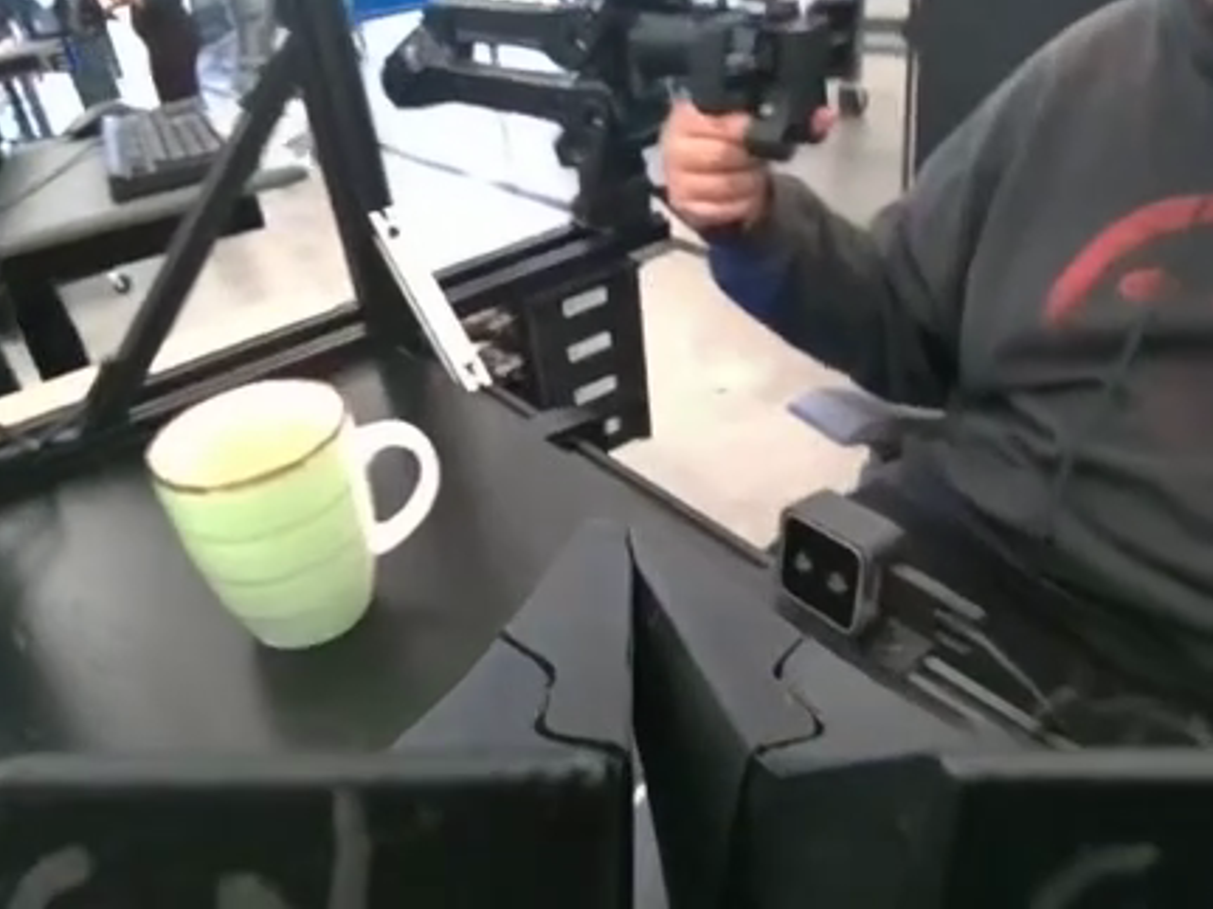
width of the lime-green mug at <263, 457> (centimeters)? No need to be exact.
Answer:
About 11 centimeters across.
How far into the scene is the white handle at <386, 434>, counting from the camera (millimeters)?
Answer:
Its depth is about 418 millimeters.
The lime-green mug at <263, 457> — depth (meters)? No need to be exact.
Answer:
It's 0.39 meters away.
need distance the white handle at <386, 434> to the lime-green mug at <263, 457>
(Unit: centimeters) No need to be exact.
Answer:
I get 6 centimeters.
